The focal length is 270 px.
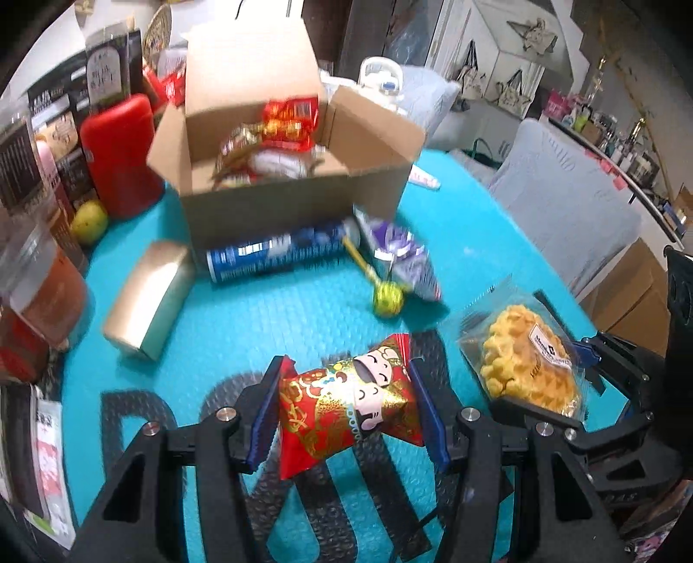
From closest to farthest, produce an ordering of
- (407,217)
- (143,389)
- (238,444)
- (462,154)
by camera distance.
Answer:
(238,444), (143,389), (407,217), (462,154)

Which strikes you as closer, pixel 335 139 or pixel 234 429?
pixel 234 429

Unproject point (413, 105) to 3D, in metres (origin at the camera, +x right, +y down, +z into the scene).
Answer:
(0.189, -0.518, 0.583)

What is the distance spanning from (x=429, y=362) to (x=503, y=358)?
9.9 cm

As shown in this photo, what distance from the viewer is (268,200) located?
0.672ft

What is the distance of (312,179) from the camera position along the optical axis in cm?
20.6

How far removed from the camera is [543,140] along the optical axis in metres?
0.48

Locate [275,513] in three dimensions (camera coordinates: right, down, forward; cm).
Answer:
(-4.5, 14.2, 12.4)

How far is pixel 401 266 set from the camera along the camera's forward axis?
23.6cm

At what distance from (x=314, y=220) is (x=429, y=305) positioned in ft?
0.45

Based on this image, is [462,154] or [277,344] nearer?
[277,344]

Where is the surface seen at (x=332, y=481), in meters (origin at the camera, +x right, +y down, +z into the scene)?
(-0.008, 0.125, 0.145)

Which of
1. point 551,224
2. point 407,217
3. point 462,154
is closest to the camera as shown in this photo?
point 407,217

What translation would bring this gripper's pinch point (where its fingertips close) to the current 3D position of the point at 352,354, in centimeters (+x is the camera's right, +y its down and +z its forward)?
(0.6, 1.4, 7.6)

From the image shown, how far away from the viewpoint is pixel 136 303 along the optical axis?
0.16m

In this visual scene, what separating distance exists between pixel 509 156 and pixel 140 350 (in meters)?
0.85

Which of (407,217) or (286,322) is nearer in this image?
(286,322)

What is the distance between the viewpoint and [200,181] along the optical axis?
308 mm

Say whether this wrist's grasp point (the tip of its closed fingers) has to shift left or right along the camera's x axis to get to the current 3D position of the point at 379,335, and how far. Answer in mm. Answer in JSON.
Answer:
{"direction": "right", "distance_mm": 29}

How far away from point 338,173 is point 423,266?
4.36 inches

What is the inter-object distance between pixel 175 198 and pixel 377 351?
343 millimetres

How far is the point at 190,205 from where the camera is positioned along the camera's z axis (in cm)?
17.5

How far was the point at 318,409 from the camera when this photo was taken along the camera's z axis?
84 millimetres

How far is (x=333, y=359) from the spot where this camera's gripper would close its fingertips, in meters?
0.07

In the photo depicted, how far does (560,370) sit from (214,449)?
17.2cm

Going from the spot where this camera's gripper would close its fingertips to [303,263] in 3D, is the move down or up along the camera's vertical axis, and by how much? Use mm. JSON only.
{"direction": "up", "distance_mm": 64}

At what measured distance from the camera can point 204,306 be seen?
209mm
